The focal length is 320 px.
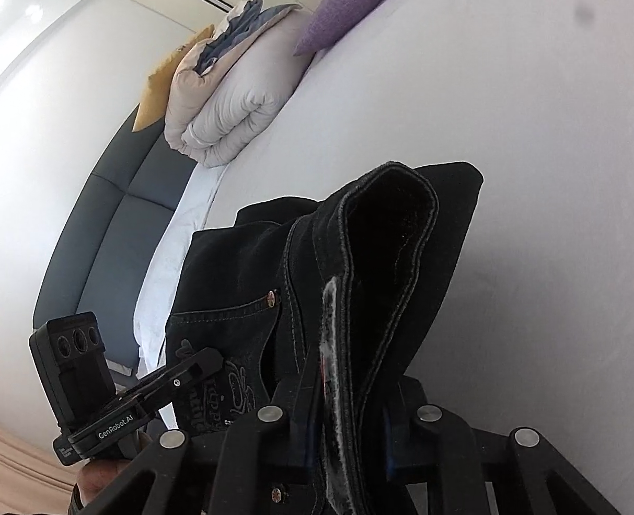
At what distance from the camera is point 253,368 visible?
0.660 ft

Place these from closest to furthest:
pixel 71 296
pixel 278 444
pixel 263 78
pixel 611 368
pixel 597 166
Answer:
1. pixel 278 444
2. pixel 611 368
3. pixel 597 166
4. pixel 263 78
5. pixel 71 296

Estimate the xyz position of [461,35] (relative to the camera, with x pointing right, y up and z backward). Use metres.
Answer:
(0.180, 0.295, -0.321)

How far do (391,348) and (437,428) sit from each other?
3.2cm

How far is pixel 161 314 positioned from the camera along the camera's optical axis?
1.09 metres

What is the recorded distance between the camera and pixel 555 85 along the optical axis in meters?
0.18

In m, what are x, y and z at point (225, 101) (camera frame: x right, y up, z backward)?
(-0.317, 0.523, -0.975)

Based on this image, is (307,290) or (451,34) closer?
(307,290)

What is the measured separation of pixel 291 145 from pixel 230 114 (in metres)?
0.47

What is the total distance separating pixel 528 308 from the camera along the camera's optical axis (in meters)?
0.15

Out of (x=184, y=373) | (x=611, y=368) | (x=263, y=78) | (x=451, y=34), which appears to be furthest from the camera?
(x=263, y=78)

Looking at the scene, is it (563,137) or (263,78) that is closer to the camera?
(563,137)

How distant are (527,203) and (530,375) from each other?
11.2cm

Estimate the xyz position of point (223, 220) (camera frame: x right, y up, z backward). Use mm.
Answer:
(-278, 109, -937)

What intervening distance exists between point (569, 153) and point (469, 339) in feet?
0.47

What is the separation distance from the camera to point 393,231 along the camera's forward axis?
11.9 centimetres

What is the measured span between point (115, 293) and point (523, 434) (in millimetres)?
1674

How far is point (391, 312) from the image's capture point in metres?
0.10

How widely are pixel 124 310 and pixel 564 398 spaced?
64.73 inches

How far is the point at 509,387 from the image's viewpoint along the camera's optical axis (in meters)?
0.14

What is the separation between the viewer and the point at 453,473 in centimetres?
5.7

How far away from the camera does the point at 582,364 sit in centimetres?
11.5

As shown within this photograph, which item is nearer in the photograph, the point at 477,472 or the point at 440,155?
the point at 477,472
